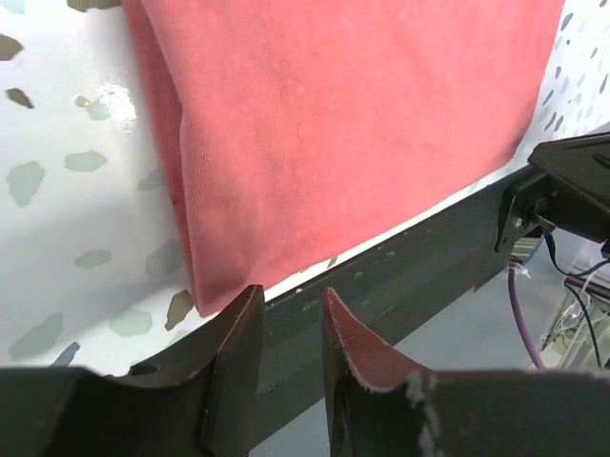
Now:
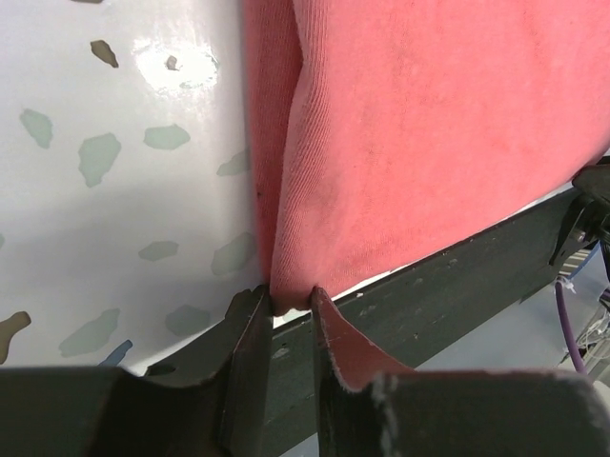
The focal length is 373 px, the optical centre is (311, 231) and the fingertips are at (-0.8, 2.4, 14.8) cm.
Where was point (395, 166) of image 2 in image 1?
[300, 170]
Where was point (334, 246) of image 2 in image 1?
[251, 244]
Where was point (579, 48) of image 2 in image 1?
[459, 57]
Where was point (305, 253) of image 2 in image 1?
[218, 252]
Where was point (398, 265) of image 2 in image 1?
[322, 258]
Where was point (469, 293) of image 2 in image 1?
[415, 284]
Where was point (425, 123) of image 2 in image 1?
[322, 132]
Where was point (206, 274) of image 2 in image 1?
[141, 278]
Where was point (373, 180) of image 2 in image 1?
[280, 184]
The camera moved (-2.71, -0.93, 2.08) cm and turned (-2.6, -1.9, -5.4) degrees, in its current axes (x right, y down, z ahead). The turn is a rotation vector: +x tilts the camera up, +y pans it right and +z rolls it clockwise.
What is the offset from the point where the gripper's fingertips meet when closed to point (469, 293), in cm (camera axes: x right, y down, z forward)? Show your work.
Same point in image 1: (415, 284)
Lens distortion: small
With the camera's turn undone = (415, 284) rotated by (2.6, 1.9, 5.4) degrees = (423, 277)
Shift in x = 423 - 469 = -46 px
Pixels from centre = 423 - 311 = 112 px
Depth = (focal length · move right - pixels from centre · move ahead) / shift = (373 · (-2.71) - 112 · 2.08) / (-46) = (-1010.83 - 232.96) / (-46) = -1243.79 / (-46) = 27.0 cm
Right of the camera = (x - centre x) · depth / focal length = (469 - 311) · 27.0 / 373 = 11.4 cm
Down from the camera = (y - centre y) · depth / focal length = (293 - 231) · 27.0 / 373 = 4.5 cm
From the fingertips = (right, down, depth) - fingertips = (11.4, 4.5, 27.0) - (-0.8, 2.4, 14.8) = (12.2, 2.1, 12.2) cm
Would closing now pinch that exact spot? no
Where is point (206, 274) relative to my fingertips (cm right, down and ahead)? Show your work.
Same point in image 1: (141, 278)
Lens distortion: small
With the camera's turn undone = (141, 278) rotated by (2.6, 1.9, 5.4) degrees = (154, 245)
Shift in x = 154 - 206 = -52 px
Pixels from centre = 154 - 311 = -157 px
Depth = (focal length · move right - pixels from centre · move ahead) / shift = (373 · (-2.71) - (-157) · 2.08) / (-52) = (-1010.83 - (-326.56)) / (-52) = -684.27 / (-52) = 13.2 cm
Right of the camera = (x - centre x) · depth / focal length = (206 - 311) · 13.2 / 373 = -3.7 cm
Down from the camera = (y - centre y) · depth / focal length = (274 - 231) · 13.2 / 373 = 1.5 cm
From the fingertips = (right, down, depth) - fingertips = (-3.7, 1.5, 13.2) - (-0.8, 2.4, 14.8) = (-2.9, -0.9, -1.6) cm
Would closing now pinch that exact spot? no
